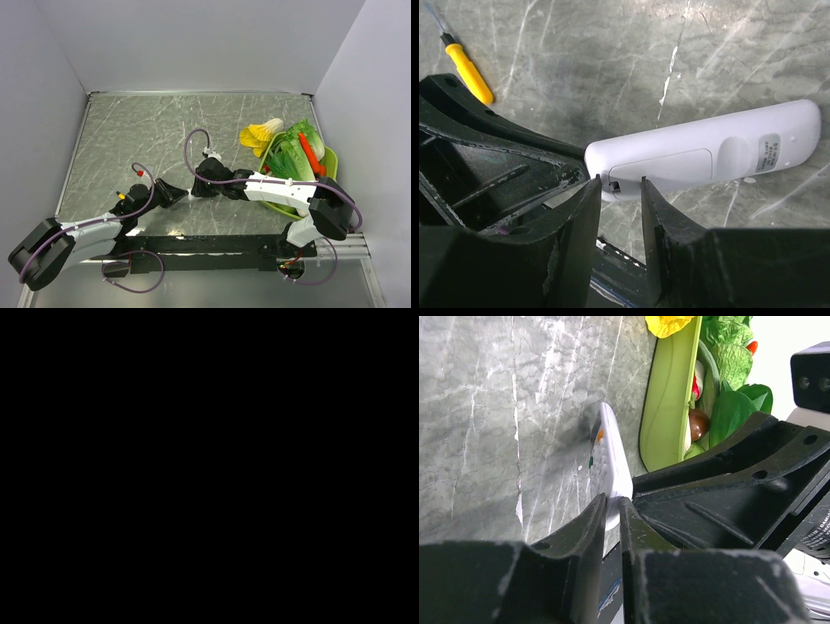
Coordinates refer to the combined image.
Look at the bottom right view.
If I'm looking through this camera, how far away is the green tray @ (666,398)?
about 0.403 metres
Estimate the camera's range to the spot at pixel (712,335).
about 0.470 metres
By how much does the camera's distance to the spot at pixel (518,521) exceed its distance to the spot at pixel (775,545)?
about 0.034 metres
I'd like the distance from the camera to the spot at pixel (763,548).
about 0.159 metres
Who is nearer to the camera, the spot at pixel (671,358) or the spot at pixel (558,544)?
the spot at pixel (558,544)
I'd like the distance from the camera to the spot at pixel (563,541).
about 0.080 metres
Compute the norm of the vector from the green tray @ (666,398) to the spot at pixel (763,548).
about 0.295 metres
